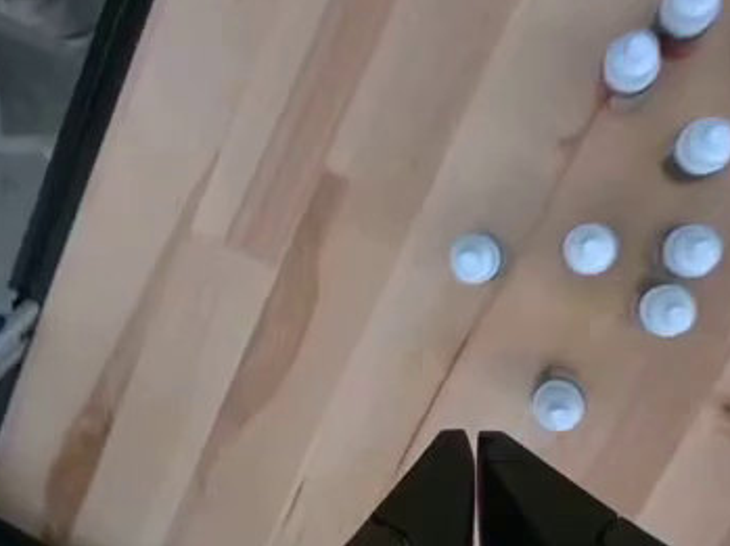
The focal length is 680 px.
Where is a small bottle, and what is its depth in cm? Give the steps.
Position in the image: (685, 30)
Endpoints: (657, 18), (716, 18)
Apparent size = 716 − 657 = 59 px
Actual size ≈ 1.8 cm
Depth = focal length × actual size ÷ apparent size = 680 × 1.8 ÷ 59 = 20.7 cm
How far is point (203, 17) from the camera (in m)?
0.279
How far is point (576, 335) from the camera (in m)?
0.270
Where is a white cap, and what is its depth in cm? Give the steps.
Position in the image: (666, 310)
Endpoints: (639, 311), (695, 311)
Apparent size = 695 − 639 = 56 px
Actual size ≈ 1.8 cm
Depth = focal length × actual size ÷ apparent size = 680 × 1.8 ÷ 56 = 21.9 cm
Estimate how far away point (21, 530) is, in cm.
33.0
